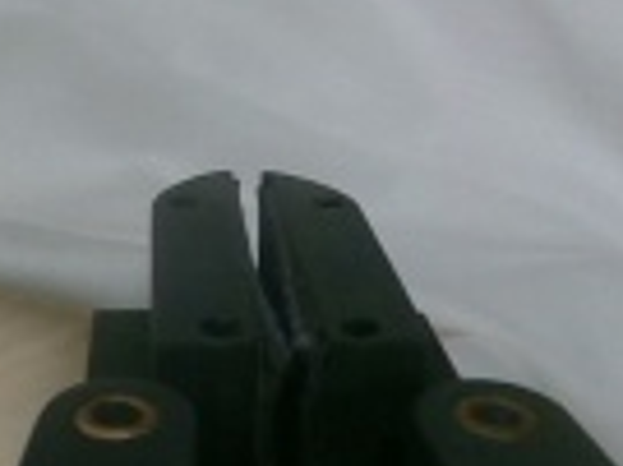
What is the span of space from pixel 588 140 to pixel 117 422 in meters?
0.137

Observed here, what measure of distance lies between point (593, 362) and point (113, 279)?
8.1 centimetres

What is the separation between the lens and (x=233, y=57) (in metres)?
0.204

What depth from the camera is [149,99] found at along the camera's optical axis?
0.197 m

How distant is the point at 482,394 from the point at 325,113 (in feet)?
0.415

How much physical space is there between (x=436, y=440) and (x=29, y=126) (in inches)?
5.43

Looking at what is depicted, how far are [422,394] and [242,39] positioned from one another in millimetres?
139

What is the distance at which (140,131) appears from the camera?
19.4 centimetres

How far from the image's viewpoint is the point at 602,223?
184mm

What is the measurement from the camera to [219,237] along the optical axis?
0.324 ft

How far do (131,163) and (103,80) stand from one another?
0.020m

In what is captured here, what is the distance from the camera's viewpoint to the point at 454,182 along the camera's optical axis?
19.1 centimetres

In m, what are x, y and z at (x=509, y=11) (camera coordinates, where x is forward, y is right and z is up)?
(0.207, 0.039, 0.044)

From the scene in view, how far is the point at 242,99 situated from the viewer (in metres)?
0.200

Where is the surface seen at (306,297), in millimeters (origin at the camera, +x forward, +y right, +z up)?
(88, -1, -6)

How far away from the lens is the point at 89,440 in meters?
0.069

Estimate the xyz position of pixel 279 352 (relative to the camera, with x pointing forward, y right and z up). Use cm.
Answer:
(8.8, -0.3, -1.0)

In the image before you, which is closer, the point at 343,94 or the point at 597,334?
the point at 597,334

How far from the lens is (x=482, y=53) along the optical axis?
0.208 metres
